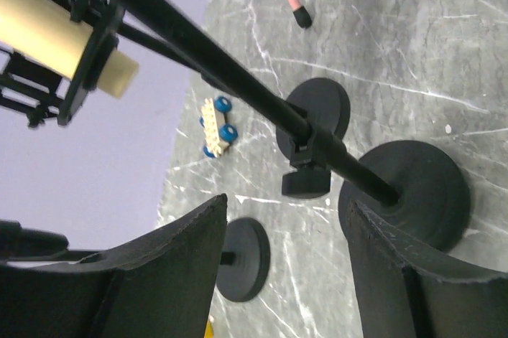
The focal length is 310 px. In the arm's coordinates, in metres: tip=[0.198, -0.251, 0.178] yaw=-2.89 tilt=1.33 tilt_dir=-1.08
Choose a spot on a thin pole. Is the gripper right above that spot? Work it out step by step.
Thin pole: at (149, 7)
Going straight down, the gripper lands at: (426, 237)
Error right in the picture: about 0.017 m (measured parallel to the ground, though from here the point appears left of the landing spot)
Error up in the picture: about 0.048 m
Picture right, in the arm's axes = (cos(yaw), sin(yaw)) = (cos(-2.89), sin(-2.89)) = (-0.969, -0.249)
Picture up, in the arm's axes = (-sin(yaw), cos(yaw)) = (0.249, -0.969)
Move = error right * picture right + error up * picture up = 0.017 * (-0.969, -0.249) + 0.048 * (0.249, -0.969) = (-0.005, -0.051) m
Target = tip + move = (0.198, -0.251) + (-0.005, -0.051) = (0.193, -0.302) m
Distance to move = sqrt((-0.005)^2 + (-0.051)^2) = 0.051 m
Lined up (within 0.02 m)? 0.051 >= 0.02, so no
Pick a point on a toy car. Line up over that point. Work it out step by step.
Toy car: at (220, 131)
Going straight down, the gripper lands at: (426, 237)
Error right in the picture: about -0.290 m
Error up in the picture: about 0.184 m
Picture right, in the arm's axes = (cos(yaw), sin(yaw)) = (cos(-2.89), sin(-2.89)) = (-0.969, -0.249)
Picture up, in the arm's axes = (-sin(yaw), cos(yaw)) = (0.249, -0.969)
Move = error right * picture right + error up * picture up = -0.290 * (-0.969, -0.249) + 0.184 * (0.249, -0.969) = (0.327, -0.106) m
Target = tip + move = (0.198, -0.251) + (0.327, -0.106) = (0.525, -0.357) m
Distance to move = sqrt(0.327^2 + (-0.106)^2) = 0.344 m
Lined up already (within 0.02 m)? 0.344 >= 0.02, so no
